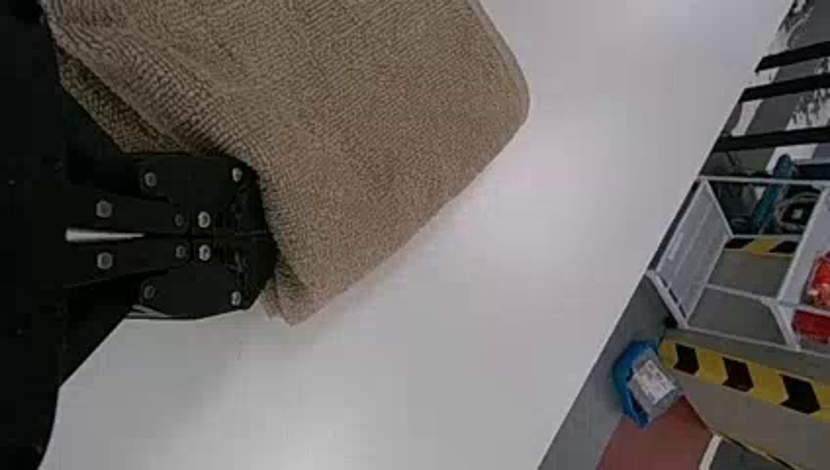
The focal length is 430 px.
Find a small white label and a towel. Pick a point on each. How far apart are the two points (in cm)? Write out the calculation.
Small white label: pixel (652, 380), depth ~ 169.1 cm
Towel: pixel (361, 94), depth ~ 21.7 cm
Offset across the image ~ 116.6 cm
Depth offset = 169.1 - 21.7 = 147.4 cm
Straight-line distance = sqrt(offset across the image**2 + depth offset**2) = sqrt(116.6**2 + 147.4**2) = 187.9 cm
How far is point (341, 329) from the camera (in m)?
0.232
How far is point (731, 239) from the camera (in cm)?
202.1
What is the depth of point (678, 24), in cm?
38.1
